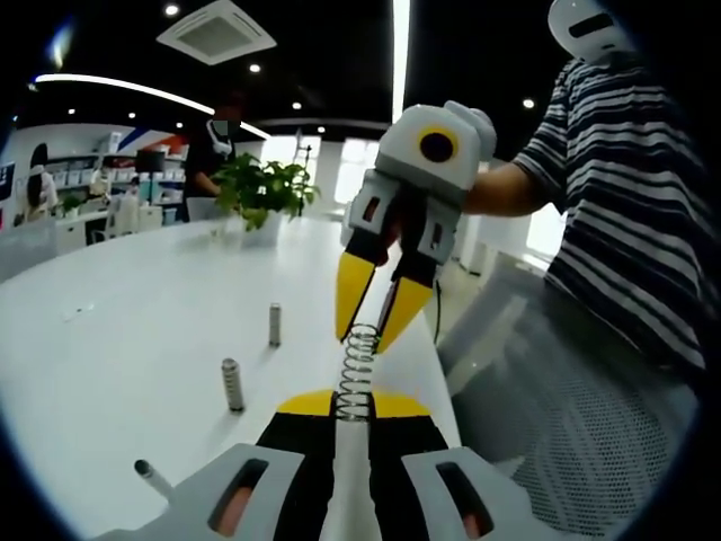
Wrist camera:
Question: what is distance of the point at column 454, row 356 to the camera
Answer: 0.322 m

Question: How far from the point at column 240, row 422 is the point at column 454, row 356?
Answer: 0.294 m

Question: How far does the point at column 488, row 441 sit from the point at column 239, row 276?
Answer: 0.537 m

Question: I need the actual distance from the point at column 160, row 195 to the point at column 224, row 273, not the on-screen one.
Answer: 4.613 m

Question: Report the depth difference of the point at column 308, row 135 with respect to the point at column 488, row 441.
Answer: 4.237 m

Question: Given 0.3 m, is the point at column 224, row 273 nearer the camera than that? Reply YES or NO.
Answer: NO

